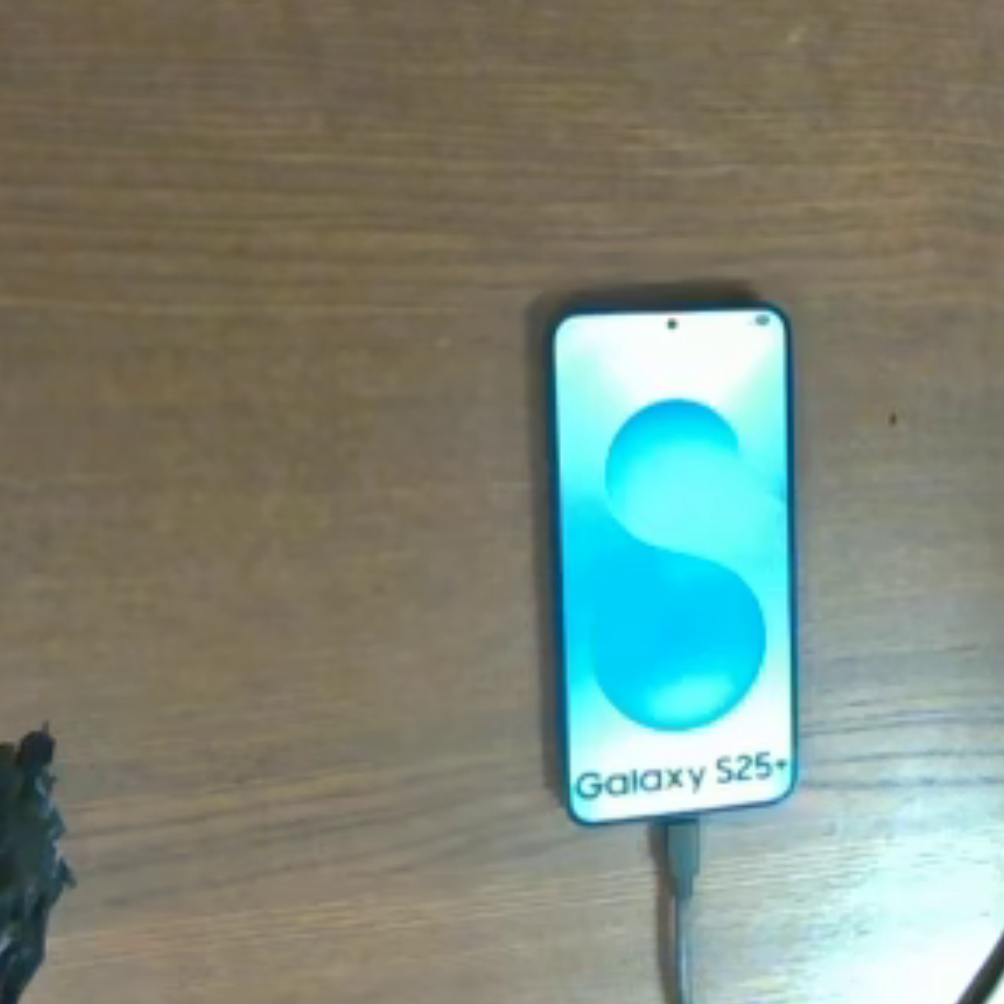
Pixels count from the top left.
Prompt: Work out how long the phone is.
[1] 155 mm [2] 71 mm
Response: 1

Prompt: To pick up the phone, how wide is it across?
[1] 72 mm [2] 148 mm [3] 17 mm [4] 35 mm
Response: 1

